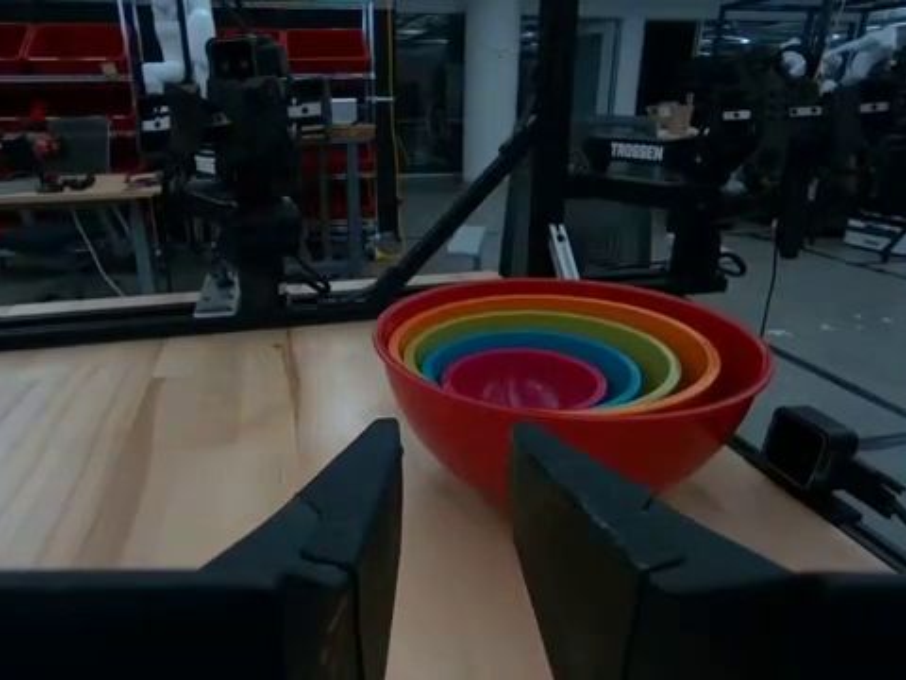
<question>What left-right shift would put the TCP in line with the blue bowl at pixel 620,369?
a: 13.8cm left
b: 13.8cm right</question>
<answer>b</answer>
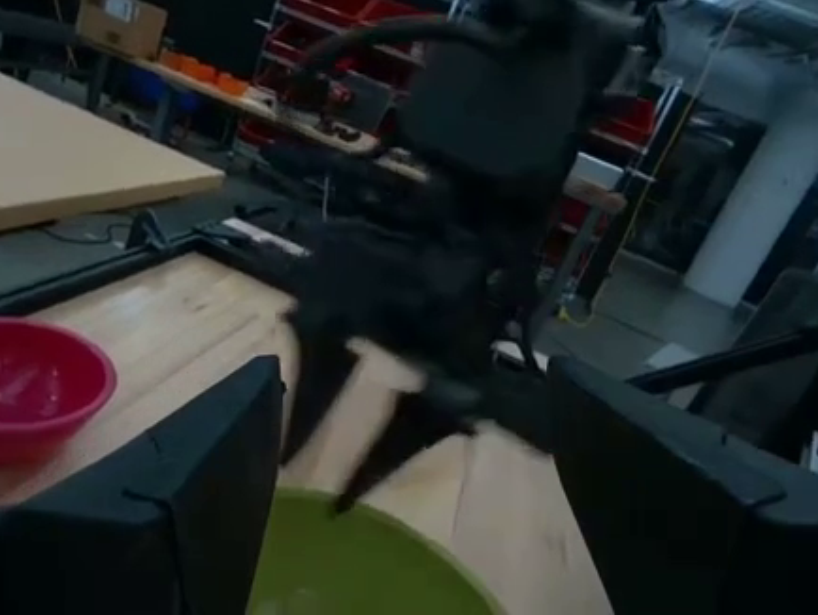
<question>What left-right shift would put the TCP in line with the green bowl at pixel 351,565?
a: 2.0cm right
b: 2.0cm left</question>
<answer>b</answer>
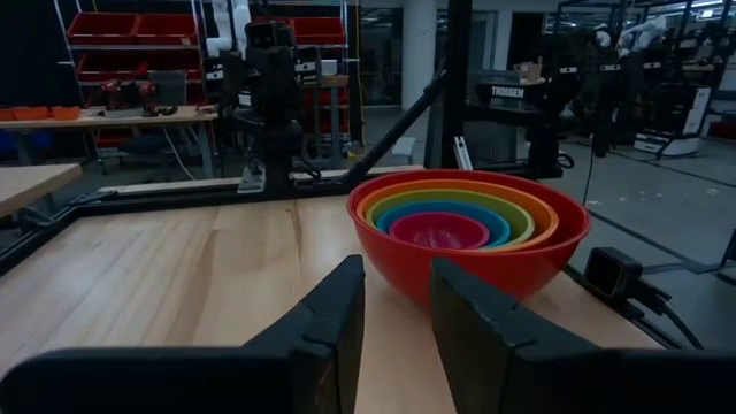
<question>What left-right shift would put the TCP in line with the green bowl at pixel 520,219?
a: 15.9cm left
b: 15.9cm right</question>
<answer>b</answer>
